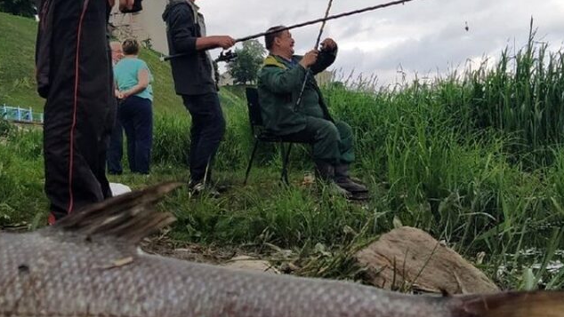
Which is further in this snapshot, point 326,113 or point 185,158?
point 185,158

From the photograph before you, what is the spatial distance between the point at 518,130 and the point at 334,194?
4.59 meters

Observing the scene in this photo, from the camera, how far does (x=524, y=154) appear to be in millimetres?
9318

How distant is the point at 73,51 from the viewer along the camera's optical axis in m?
4.05

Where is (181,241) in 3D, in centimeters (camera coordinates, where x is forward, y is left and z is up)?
(520, 73, -60)

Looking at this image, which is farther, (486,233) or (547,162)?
(547,162)

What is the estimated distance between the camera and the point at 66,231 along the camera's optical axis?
6.67ft

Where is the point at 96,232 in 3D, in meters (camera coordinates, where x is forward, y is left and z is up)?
(2.02, 0.52, -0.21)

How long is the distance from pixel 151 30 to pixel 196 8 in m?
55.0

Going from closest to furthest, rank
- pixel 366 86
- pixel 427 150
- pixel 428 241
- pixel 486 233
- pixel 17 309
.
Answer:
1. pixel 17 309
2. pixel 428 241
3. pixel 486 233
4. pixel 427 150
5. pixel 366 86

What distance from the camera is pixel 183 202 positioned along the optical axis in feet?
19.3

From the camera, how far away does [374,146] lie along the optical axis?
1149 cm

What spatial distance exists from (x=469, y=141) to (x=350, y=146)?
1.72m

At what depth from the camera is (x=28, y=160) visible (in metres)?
9.15

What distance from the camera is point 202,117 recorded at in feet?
28.5

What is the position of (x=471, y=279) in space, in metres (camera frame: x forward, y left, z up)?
(3.54, -0.90, -0.58)

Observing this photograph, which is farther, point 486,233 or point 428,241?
point 486,233

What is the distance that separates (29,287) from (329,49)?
7201mm

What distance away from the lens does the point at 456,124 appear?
10655 mm

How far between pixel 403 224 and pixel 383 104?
7.24m

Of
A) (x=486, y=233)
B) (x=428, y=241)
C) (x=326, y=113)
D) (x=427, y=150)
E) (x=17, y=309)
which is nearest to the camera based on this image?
(x=17, y=309)

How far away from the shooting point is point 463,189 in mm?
6068

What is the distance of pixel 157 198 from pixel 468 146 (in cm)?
702
